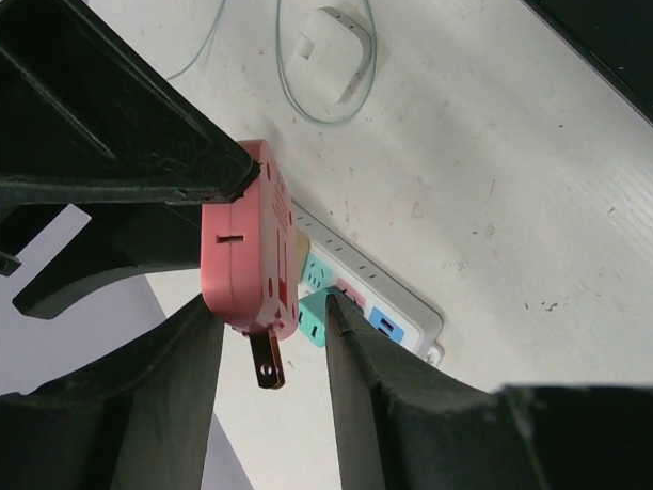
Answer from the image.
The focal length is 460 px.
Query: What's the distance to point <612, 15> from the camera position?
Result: About 249 millimeters.
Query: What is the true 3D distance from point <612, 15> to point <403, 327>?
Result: Straight line: 232 millimeters.
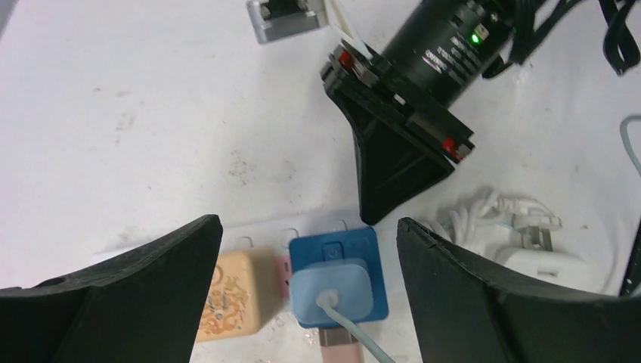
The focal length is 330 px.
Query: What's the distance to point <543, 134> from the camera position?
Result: About 290 millimeters.
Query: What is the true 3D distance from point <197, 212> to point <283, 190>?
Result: Straight line: 91 millimeters.
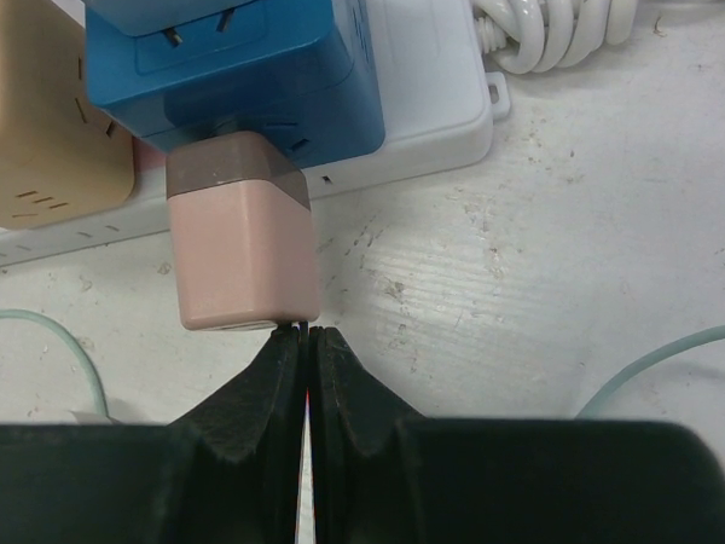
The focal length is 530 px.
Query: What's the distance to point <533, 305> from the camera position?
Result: About 169 millimeters.
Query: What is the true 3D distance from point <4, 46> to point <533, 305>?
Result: Straight line: 166 millimeters.
